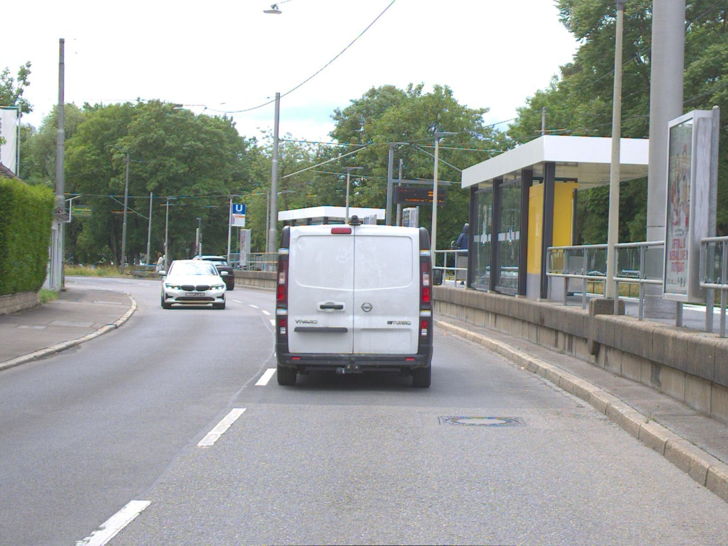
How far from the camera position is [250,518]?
915 cm

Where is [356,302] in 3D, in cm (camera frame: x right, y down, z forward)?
(-8, 33, 1750)

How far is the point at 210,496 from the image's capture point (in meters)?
9.89

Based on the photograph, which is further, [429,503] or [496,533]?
[429,503]

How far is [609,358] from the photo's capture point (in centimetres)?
2028

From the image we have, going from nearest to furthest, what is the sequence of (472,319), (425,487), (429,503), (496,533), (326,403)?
(496,533), (429,503), (425,487), (326,403), (472,319)

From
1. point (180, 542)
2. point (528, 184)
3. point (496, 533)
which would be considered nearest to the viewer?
point (180, 542)

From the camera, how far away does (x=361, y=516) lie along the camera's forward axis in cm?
921

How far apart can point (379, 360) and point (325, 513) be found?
26.8 ft

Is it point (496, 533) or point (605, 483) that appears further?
point (605, 483)

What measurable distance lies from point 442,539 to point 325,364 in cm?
894

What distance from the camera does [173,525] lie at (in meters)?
8.77

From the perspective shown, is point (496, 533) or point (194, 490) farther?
point (194, 490)

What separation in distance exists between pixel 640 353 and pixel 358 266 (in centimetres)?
331

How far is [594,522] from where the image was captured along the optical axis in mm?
9187

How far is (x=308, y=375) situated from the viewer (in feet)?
60.4

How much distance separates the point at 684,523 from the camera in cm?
931

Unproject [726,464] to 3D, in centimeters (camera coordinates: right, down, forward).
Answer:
(252, 132, 1083)

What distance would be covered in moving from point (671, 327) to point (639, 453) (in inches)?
192

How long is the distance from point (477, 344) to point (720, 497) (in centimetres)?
1873

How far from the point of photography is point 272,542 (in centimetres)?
846

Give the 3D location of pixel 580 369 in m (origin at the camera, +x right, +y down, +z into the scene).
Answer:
(2.79, 1.24, 20.05)

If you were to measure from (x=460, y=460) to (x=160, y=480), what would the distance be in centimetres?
246
